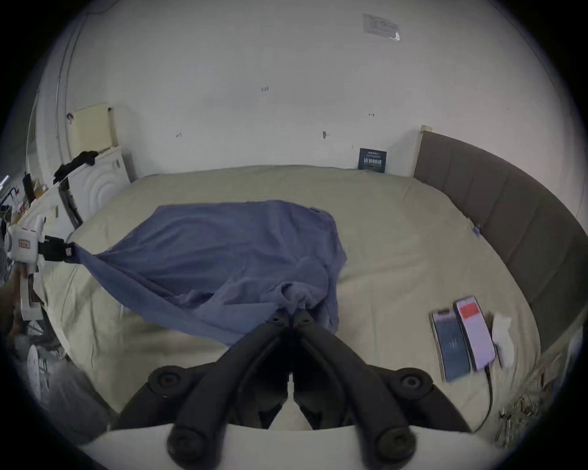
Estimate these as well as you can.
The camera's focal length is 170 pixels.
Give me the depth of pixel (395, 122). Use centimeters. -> 77.2 cm
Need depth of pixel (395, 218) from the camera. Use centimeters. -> 47.4 cm
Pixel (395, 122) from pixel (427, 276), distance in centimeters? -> 94.2 cm
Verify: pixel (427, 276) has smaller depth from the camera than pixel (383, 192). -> Yes
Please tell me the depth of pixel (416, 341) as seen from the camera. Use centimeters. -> 20.6 cm
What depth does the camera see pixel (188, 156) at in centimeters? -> 99.4 cm
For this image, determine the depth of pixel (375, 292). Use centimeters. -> 28.8 cm
